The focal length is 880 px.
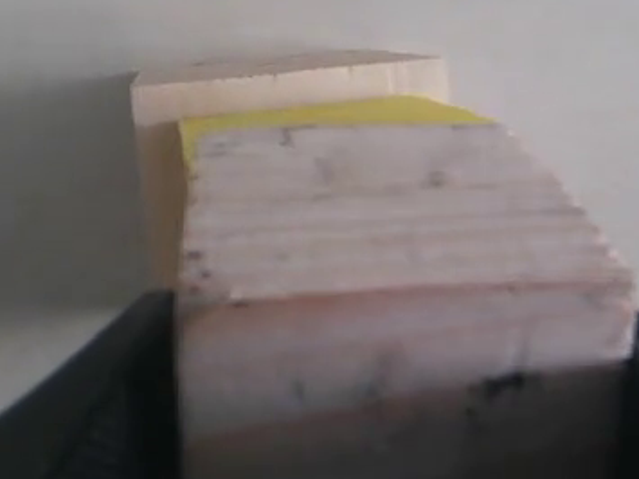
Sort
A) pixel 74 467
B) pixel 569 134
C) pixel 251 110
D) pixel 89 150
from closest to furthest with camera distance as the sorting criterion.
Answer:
pixel 74 467 < pixel 251 110 < pixel 89 150 < pixel 569 134

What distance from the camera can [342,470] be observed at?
79 mm

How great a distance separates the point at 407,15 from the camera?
0.296 meters

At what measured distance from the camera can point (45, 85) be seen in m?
0.280

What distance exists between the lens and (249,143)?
128 millimetres

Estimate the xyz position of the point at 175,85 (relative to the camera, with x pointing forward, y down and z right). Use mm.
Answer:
(211, -37, -34)

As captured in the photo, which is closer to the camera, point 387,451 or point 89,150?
point 387,451

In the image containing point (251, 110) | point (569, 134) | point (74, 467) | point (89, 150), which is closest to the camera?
point (74, 467)

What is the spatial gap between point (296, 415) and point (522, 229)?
0.114 feet

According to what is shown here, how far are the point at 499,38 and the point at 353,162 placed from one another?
0.202m

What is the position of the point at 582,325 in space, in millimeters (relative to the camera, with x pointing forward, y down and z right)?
(96, 9, 28)

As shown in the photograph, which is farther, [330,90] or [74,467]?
[330,90]

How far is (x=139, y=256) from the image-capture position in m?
0.298

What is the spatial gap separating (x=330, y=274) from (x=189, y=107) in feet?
0.418

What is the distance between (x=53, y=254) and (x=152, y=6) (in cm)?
8.5

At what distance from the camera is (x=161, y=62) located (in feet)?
0.935

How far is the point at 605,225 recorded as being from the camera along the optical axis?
1.075 feet

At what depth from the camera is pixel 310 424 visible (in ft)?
0.282

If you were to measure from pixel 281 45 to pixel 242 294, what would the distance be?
211 millimetres

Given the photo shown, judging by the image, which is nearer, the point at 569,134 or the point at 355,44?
the point at 355,44

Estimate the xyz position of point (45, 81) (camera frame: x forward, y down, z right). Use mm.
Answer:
(280, -49, -85)

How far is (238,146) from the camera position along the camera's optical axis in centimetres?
12.6

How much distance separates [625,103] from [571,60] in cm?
2.8
